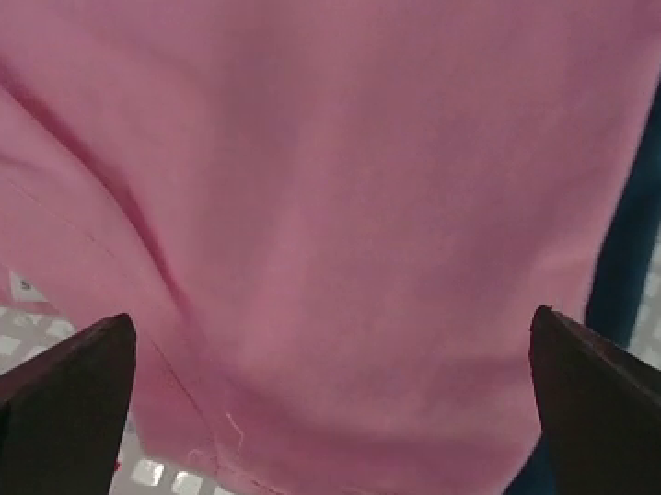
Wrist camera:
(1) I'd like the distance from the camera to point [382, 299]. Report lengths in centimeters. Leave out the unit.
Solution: 18.7
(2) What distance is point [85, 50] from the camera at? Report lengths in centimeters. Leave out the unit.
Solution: 18.5
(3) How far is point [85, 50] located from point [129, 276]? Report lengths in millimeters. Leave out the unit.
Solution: 61
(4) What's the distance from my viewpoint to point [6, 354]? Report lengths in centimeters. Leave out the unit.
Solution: 20.1
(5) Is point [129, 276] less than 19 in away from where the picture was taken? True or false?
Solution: true
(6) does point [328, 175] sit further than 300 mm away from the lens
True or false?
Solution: false
